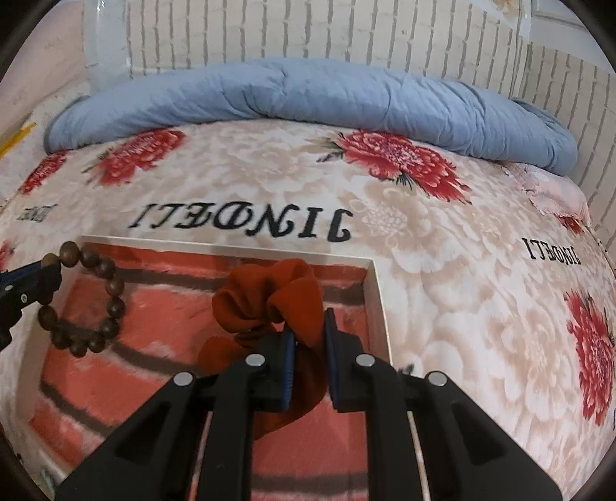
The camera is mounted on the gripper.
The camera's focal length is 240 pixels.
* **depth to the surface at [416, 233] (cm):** 25.8
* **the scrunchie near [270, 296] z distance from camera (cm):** 11.0
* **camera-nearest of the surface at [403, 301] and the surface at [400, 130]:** surface at [403, 301]
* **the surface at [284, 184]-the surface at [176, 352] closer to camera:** surface at [176, 352]
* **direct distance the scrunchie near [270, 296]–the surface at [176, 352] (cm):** 11.3
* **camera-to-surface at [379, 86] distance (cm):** 45.3
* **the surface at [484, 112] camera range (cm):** 41.5
